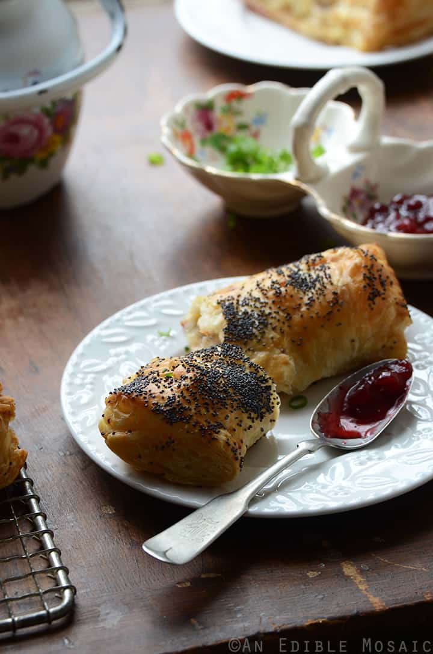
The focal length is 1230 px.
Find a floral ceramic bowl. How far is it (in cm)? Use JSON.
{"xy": [258, 123], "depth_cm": 67.4}
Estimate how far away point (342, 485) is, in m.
0.450
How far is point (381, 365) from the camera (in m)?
0.499
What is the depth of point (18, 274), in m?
0.594
